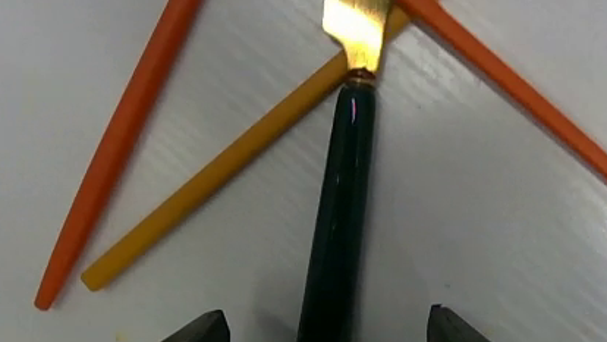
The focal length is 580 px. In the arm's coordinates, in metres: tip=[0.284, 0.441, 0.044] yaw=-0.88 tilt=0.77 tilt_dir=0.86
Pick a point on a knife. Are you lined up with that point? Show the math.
Knife: pixel (355, 5)
Spot straight below the gripper: (332, 315)
Error right in the image ≈ 0.007 m
Error up in the image ≈ 0.080 m
Image right, in the arm's axes = (cos(yaw), sin(yaw)) = (cos(-0.88), sin(-0.88)) = (0.637, -0.771)
Image up, in the arm's axes = (-sin(yaw), cos(yaw)) = (0.771, 0.637)
Move = error right * image right + error up * image up = 0.007 * (0.637, -0.771) + 0.080 * (0.771, 0.637) = (0.066, 0.046) m
New position = tip + move = (0.284, 0.441) + (0.066, 0.046) = (0.350, 0.487) m
Length of the move = sqrt(0.066^2 + 0.046^2) = 0.080 m
Lined up (within 0.02 m)? 0.080 >= 0.02, so no
